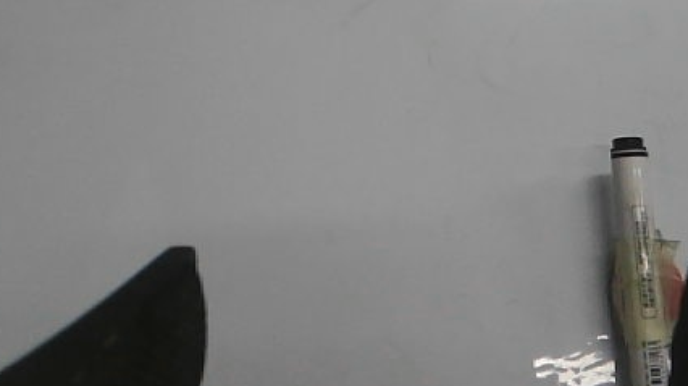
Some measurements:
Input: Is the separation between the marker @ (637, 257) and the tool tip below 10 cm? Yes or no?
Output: No.
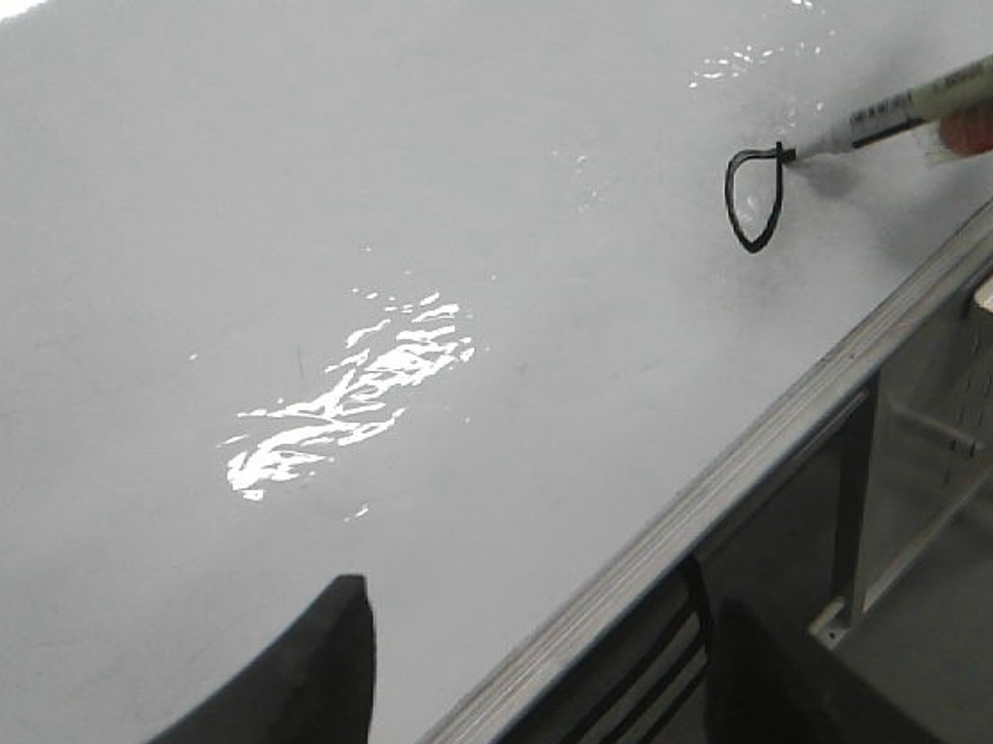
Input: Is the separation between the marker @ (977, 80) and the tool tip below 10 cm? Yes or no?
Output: No.
